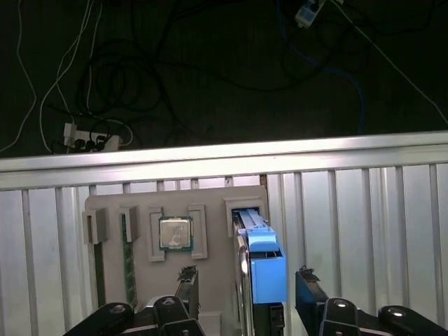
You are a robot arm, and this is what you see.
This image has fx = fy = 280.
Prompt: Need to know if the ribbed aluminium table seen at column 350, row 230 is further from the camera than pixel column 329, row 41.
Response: nope

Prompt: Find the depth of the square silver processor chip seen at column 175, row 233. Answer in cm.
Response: 29.9 cm

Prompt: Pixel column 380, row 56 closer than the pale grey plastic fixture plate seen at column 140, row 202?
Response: nope

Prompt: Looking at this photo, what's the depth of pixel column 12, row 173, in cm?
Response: 31.8 cm

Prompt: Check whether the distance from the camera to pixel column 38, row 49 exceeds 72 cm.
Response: yep

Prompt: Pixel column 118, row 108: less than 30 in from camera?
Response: nope

